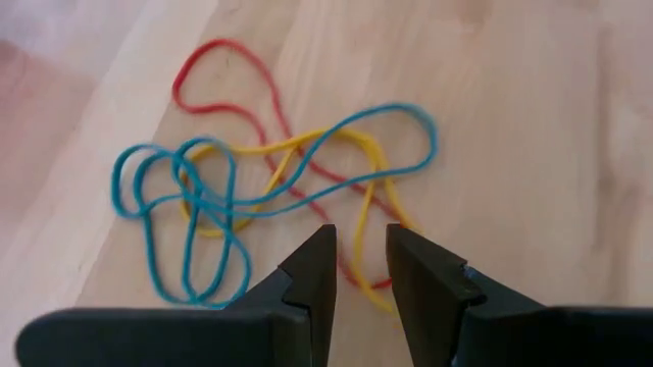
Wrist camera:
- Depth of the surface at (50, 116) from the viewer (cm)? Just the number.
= 17.1
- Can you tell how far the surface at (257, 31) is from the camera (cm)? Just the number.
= 17.1
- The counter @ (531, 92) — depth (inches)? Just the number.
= 5.4
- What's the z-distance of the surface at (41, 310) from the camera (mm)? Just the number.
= 134
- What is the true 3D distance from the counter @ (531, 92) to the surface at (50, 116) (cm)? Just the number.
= 23.3
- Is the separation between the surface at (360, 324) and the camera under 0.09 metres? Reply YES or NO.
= NO
